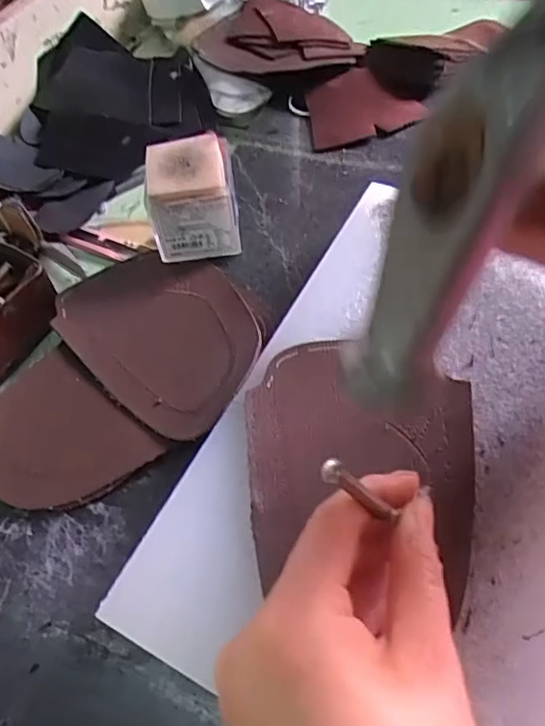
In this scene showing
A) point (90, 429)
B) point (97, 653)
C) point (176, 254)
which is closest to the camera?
point (97, 653)

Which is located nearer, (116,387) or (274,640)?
(274,640)

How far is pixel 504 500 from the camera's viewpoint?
24.4cm

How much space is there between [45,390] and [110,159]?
240mm

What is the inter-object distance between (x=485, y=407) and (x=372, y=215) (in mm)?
145

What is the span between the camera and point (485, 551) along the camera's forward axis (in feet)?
0.762

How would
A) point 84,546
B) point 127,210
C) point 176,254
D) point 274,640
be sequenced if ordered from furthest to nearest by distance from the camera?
point 127,210, point 176,254, point 84,546, point 274,640

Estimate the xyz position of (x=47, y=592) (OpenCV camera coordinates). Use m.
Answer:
(-0.107, 0.109, 0.264)

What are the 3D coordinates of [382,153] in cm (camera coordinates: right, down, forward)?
(8.5, -16.1, 42.8)

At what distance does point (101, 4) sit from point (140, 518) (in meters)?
0.521

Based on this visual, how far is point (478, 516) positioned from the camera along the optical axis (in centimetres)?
24.1

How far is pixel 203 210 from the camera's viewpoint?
34.4 centimetres

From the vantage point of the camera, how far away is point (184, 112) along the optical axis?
0.500 meters

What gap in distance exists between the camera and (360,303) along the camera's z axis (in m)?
0.310

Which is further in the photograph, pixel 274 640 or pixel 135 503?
pixel 135 503

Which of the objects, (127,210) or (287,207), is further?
(127,210)

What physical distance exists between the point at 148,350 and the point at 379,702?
232mm

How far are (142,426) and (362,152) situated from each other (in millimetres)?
273

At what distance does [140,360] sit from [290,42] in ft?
1.128

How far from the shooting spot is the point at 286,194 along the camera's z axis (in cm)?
40.8

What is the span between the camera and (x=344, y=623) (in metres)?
0.155

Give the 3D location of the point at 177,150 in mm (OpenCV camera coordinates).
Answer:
(-60, -133, 349)

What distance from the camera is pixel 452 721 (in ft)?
0.489
